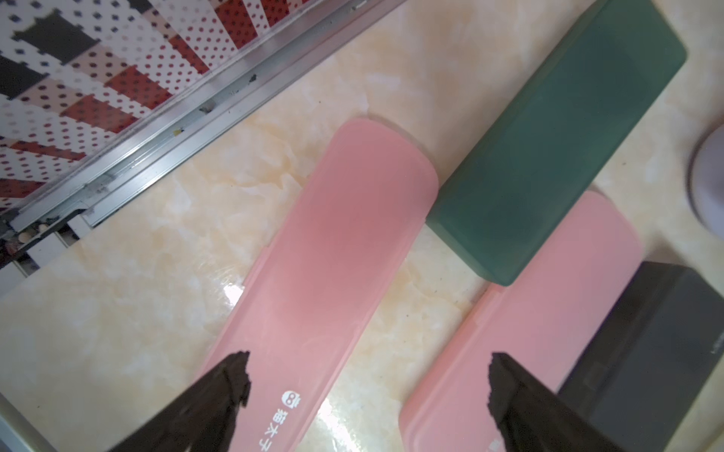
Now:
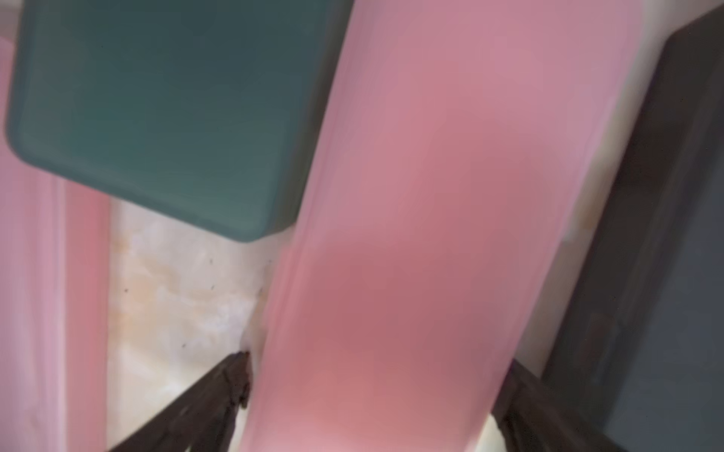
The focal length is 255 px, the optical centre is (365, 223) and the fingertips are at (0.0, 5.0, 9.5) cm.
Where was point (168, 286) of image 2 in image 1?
[414, 282]
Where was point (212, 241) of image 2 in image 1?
[445, 269]
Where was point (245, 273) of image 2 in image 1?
[453, 291]
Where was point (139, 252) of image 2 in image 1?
[409, 260]
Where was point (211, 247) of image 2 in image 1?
[444, 272]
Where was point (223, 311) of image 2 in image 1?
[435, 305]
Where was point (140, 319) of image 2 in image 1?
[392, 293]
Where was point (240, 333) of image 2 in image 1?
[437, 319]
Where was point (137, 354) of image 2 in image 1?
[380, 312]
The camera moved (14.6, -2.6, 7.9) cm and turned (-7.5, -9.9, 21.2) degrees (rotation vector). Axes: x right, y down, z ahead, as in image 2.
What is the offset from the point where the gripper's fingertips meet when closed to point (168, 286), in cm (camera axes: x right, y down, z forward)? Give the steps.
Match in image 1: (414, 282)
Lens distortion: small
Without the rotation = (414, 282) rotated by (7.5, 9.9, -21.2) degrees = (473, 220)
Shift in x = 473 − 168 = 305 px
Pixels from centre = 473 − 365 = 108 px
Depth = (focal length × move right − pixels from centre × move ahead) ÷ shift = (255 × 14.6 − 108 × 7.9) ÷ 305 = (3723 − 853.2) ÷ 305 = 2869.8 ÷ 305 = 9.4 cm
Right of the camera = (x − centre x) × depth ÷ focal length = (168 − 365) × 9.4 ÷ 255 = -7.3 cm
Down from the camera = (y − centre y) × depth ÷ focal length = (286 − 223) × 9.4 ÷ 255 = 2.3 cm
From the fingertips = (right, down, depth) − fingertips = (-7.3, 2.3, 9.4) − (0.0, 5.0, 9.5) = (-7.3, -2.7, -0.1) cm
Between the fingers? no
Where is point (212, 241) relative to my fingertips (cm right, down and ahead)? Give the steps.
Match in image 1: (445, 269)
Lens distortion: small
Without the rotation = (445, 269) rotated by (7.5, 9.9, -21.2) degrees = (501, 195)
Shift in x = 501 − 212 = 289 px
Pixels from centre = 501 − 365 = 136 px
Depth = (focal length × move right − pixels from centre × move ahead) ÷ shift = (255 × 14.6 − 136 × 7.9) ÷ 289 = (3723 − 1074.4) ÷ 289 = 2648.6 ÷ 289 = 9.2 cm
Right of the camera = (x − centre x) × depth ÷ focal length = (212 − 365) × 9.2 ÷ 255 = -5.5 cm
Down from the camera = (y − centre y) × depth ÷ focal length = (241 − 223) × 9.2 ÷ 255 = 0.6 cm
From the fingertips = (right, down, depth) − fingertips = (-5.5, 0.6, 9.2) − (0.0, 5.0, 9.5) = (-5.5, -4.4, -0.3) cm
Between the fingers? no
